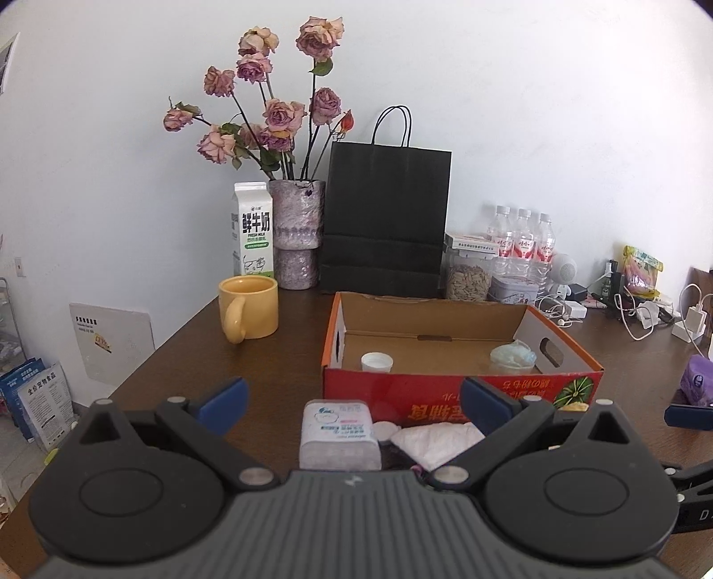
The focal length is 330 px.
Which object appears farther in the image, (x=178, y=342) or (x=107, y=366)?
(x=107, y=366)

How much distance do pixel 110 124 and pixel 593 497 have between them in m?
1.170

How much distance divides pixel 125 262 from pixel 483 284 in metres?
0.998

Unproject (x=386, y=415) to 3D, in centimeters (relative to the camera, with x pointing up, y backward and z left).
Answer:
(-11.8, -31.9, -3.2)

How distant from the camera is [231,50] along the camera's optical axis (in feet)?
2.106

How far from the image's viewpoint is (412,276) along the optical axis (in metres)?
0.702

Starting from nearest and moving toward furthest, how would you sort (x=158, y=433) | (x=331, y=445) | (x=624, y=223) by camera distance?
1. (x=158, y=433)
2. (x=331, y=445)
3. (x=624, y=223)

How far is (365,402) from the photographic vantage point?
1.010 ft

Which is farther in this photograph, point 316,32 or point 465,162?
point 465,162

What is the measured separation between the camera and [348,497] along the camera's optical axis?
0.173 ft

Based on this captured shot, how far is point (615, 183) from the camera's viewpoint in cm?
70.0

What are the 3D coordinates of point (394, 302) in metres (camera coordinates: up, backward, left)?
(-0.007, -0.516, -0.062)

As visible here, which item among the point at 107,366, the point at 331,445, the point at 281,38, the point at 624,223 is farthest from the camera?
the point at 107,366

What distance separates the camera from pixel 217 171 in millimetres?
753

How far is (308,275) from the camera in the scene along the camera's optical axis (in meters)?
0.734

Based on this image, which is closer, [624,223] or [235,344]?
[235,344]

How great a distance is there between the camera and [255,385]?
383 mm

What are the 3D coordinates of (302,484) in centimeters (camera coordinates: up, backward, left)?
(-3.6, -5.6, 1.0)

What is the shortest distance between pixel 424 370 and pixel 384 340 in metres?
0.097

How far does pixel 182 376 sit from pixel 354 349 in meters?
0.246

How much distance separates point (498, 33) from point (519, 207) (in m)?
0.482

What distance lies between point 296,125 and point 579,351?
1.922 ft

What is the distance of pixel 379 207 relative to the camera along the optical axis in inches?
26.31
